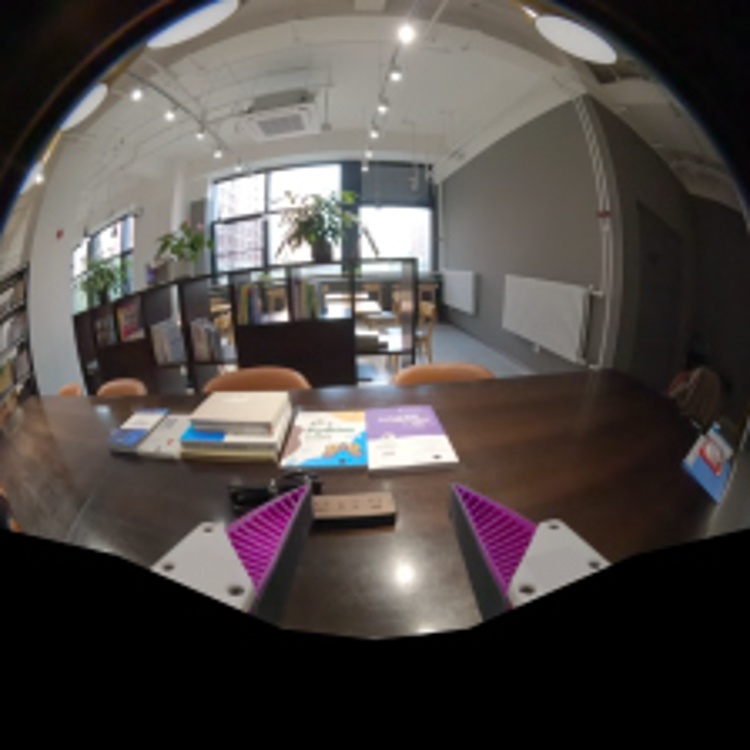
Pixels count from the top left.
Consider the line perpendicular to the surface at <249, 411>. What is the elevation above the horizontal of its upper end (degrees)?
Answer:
89°.
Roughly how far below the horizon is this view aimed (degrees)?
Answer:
21°.
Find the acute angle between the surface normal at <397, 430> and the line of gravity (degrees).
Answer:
1°.
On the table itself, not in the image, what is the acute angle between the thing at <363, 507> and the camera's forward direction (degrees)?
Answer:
86°.
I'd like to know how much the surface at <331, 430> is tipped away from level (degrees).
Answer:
1°.
